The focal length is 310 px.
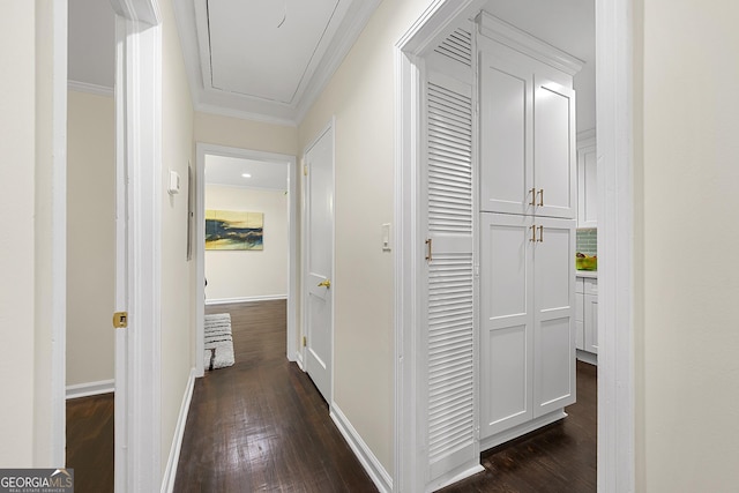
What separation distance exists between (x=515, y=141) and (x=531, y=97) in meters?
0.36

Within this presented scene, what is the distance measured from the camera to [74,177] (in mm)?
2607

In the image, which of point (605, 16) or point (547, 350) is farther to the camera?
point (547, 350)

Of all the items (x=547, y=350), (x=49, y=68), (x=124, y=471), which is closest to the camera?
(x=49, y=68)

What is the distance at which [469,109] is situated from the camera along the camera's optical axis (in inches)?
66.2

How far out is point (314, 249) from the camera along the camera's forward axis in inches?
110

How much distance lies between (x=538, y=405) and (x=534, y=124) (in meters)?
1.87

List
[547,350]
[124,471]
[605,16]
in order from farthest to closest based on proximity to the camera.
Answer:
[547,350]
[124,471]
[605,16]

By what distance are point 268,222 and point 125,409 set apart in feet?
20.7

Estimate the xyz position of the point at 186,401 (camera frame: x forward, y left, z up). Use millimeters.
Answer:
(2285, 1367, -1156)

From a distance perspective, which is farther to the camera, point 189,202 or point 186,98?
point 189,202

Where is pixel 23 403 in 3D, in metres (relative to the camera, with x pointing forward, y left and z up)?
(0.44, 0.50, -0.23)

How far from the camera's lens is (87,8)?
178 cm

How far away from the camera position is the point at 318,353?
269cm

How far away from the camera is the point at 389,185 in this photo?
1.53 meters

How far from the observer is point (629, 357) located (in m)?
0.62

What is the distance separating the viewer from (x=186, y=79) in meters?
2.20

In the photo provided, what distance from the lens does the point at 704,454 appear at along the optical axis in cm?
54

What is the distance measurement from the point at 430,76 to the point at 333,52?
3.29ft

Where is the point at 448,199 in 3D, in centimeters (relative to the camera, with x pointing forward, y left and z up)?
(160, -41, 25)

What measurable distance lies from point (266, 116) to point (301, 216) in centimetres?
110

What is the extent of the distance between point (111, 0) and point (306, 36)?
1.19 meters

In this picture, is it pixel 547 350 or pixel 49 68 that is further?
pixel 547 350
